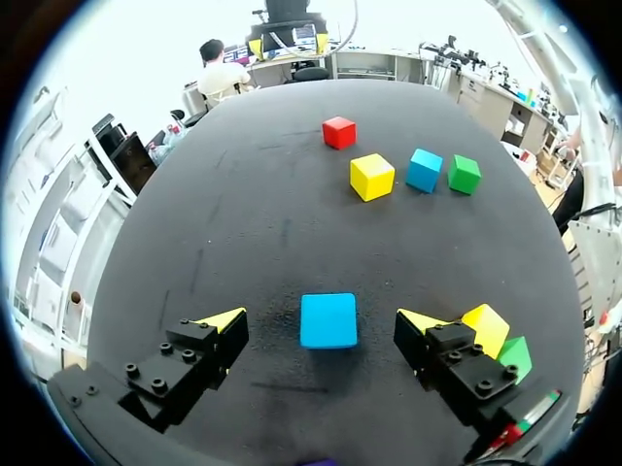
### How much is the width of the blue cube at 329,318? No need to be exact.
3 centimeters.

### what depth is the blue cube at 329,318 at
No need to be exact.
10 centimeters.

